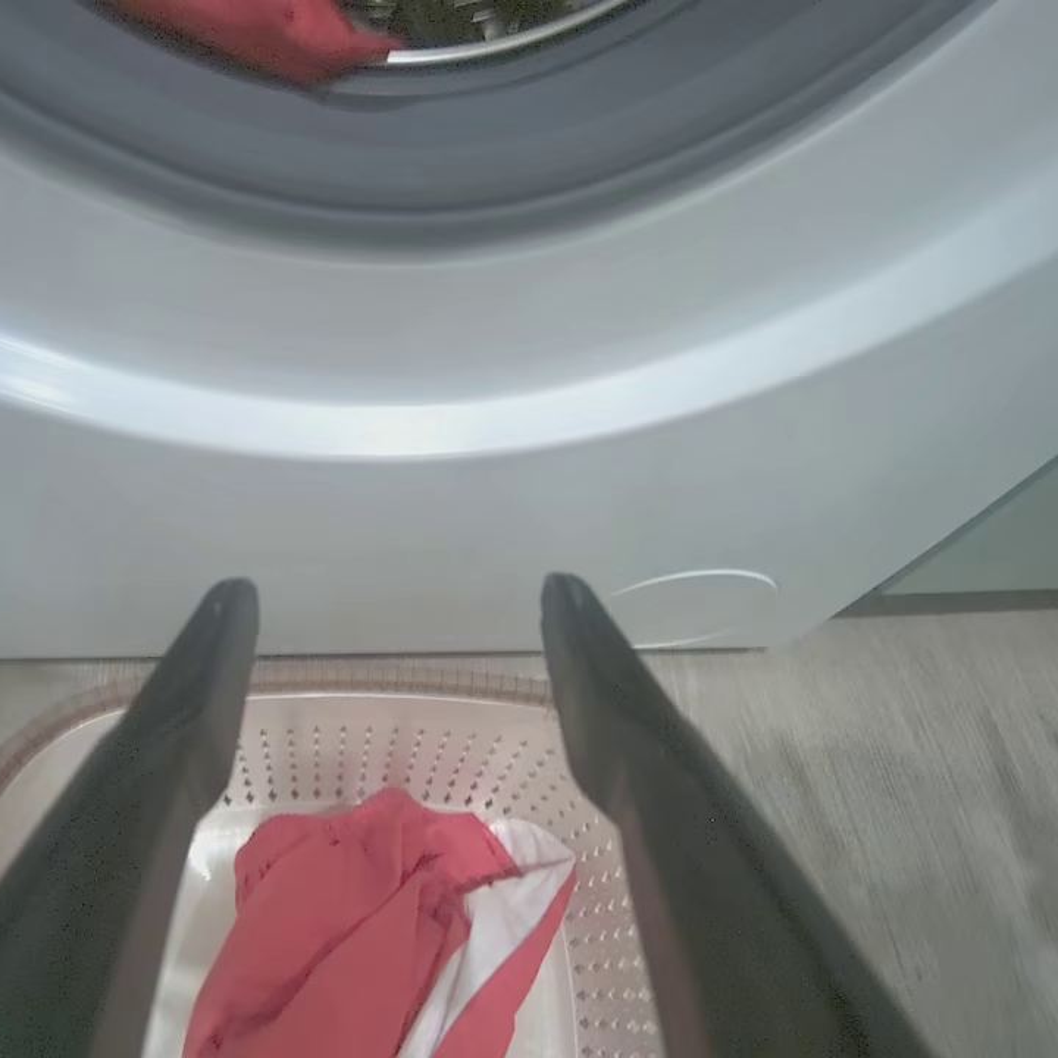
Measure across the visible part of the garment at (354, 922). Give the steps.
Physical span ≈ 15.8 cm
Endpoints: (232, 922), (563, 922)
Span in pixels = 563 - 232 = 331 px
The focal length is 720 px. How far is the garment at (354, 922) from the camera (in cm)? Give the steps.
Depth = focal length · physical span / span in pixels = 720 · 15.8 / 331 = 34.4 cm
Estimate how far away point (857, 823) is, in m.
0.481
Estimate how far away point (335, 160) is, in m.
0.217
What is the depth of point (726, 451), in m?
0.301
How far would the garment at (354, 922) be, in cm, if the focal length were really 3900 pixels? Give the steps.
Depth = focal length · physical span / span in pixels = 3900 · 15.8 / 331 = 186.2 cm
